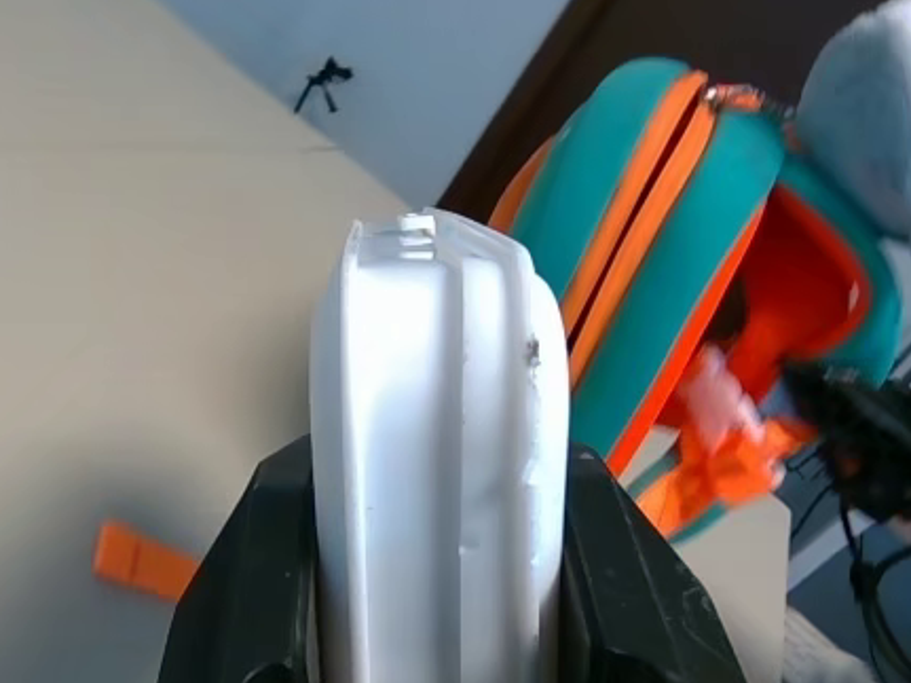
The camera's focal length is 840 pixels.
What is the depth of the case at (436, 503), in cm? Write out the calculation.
Real size ≈ 2.7 cm
Endpoints: (315, 509), (562, 498)
Apparent size = √((562 − 315)² + (509 − 498)²) = 247 px
Depth = focal length × real size / apparent size = 840 × 2.7 / 247 = 9.2 cm
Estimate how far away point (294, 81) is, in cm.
257.0
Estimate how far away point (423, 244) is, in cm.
9.7
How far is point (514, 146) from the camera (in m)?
2.38
